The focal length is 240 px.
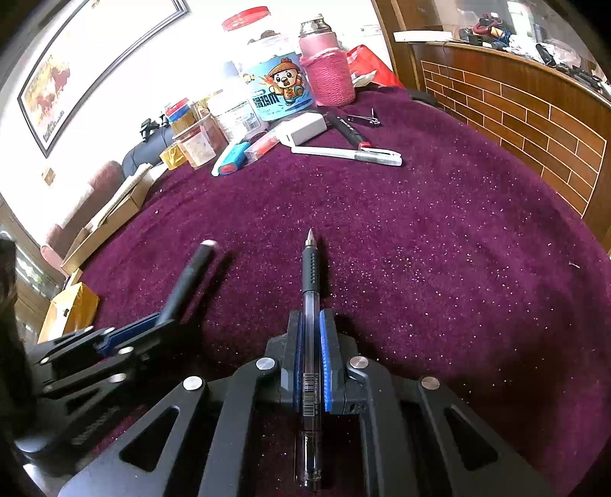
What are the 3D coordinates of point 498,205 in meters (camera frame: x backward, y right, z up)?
(-0.119, 0.133, 0.037)

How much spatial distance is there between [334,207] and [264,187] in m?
0.096

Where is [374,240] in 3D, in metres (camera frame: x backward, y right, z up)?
(-0.150, 0.045, 0.012)

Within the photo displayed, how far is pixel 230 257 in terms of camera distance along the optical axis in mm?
188

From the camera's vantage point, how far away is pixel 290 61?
25.8cm

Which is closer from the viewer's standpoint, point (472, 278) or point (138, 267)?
point (472, 278)

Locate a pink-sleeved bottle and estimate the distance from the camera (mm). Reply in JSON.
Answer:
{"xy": [328, 72], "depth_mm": 288}

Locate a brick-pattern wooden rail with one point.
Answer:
(515, 114)

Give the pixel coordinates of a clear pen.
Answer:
[310, 275]

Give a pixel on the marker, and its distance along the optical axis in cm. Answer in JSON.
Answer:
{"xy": [187, 279], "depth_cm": 15.6}

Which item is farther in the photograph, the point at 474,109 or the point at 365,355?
the point at 474,109

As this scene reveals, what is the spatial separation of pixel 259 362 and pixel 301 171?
0.676ft

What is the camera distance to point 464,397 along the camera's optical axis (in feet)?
0.248

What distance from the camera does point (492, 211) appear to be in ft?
0.397

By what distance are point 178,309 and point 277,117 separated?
315mm

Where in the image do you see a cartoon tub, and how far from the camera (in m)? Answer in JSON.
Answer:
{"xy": [278, 95], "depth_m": 0.289}

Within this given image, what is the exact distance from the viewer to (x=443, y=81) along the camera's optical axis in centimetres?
66.4

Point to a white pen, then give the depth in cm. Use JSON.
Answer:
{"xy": [347, 155], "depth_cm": 21.8}

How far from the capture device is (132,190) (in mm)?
377

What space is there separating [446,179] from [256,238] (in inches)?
6.43

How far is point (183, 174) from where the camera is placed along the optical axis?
40.3cm

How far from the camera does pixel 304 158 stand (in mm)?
254

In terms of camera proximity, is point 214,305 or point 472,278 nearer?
point 472,278
